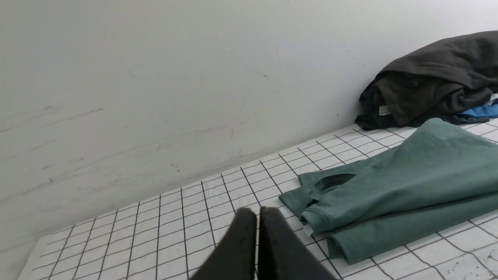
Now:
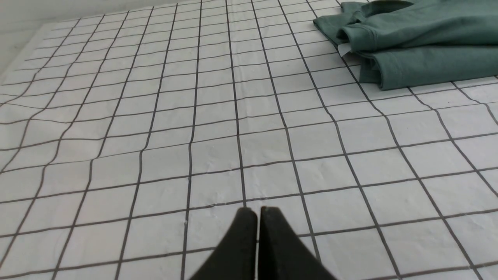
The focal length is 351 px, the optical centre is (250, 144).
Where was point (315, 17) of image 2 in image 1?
[279, 192]
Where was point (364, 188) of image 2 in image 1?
out of view
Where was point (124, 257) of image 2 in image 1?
out of view
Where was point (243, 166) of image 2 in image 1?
out of view
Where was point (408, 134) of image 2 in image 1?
out of view
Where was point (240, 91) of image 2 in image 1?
out of view
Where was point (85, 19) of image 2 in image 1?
[78, 226]
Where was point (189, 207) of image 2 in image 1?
out of view
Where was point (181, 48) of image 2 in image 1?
[169, 245]
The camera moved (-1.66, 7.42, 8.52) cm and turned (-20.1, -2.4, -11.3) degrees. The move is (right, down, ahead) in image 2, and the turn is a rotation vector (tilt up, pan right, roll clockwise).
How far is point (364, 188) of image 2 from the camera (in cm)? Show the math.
Same point in image 1: out of view, so can't triangulate
Depth ≈ 28.9 cm
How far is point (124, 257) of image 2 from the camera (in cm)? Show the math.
Same point in image 1: out of view, so can't triangulate
Depth ≈ 26.3 cm
